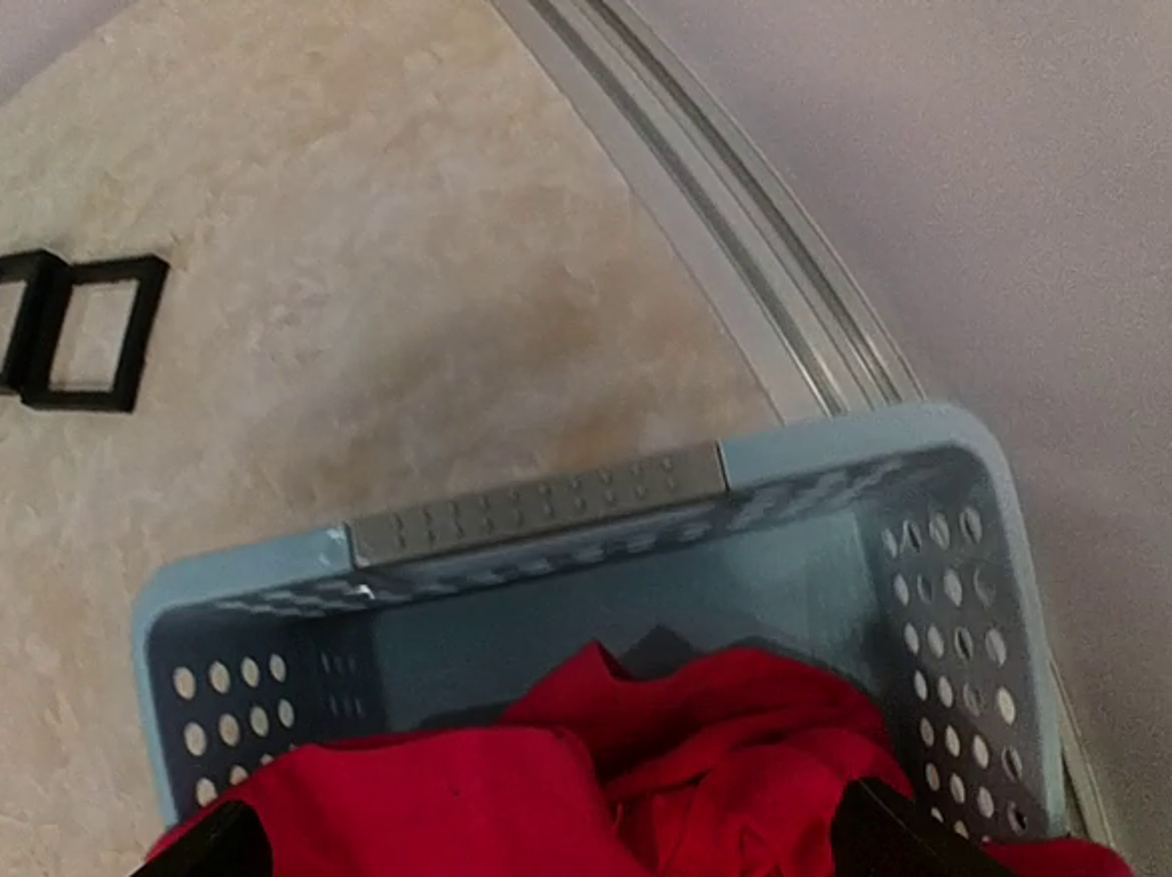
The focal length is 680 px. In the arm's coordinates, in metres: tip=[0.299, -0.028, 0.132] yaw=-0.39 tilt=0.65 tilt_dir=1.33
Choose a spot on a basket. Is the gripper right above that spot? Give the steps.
Basket: pixel (858, 541)
Where the gripper would land: (565, 772)
Gap right in the image ≈ 0.090 m
Gap up in the image ≈ 0.052 m
Image right, in the arm's axes = (cos(yaw), sin(yaw)) = (cos(-0.39), sin(-0.39)) = (0.925, -0.380)
Image up, in the arm's axes = (-sin(yaw), cos(yaw)) = (0.380, 0.925)
Move = gap right × image right + gap up × image up = 0.090 × (0.925, -0.380) + 0.052 × (0.380, 0.925) = (0.103, 0.014) m
Goal = tip + move = (0.299, -0.028) + (0.103, 0.014) = (0.402, -0.014) m
Distance to move = √(0.103² + 0.014²) = 0.104 m
Lined up (within 0.02 m)? 0.104 ≥ 0.02, so no
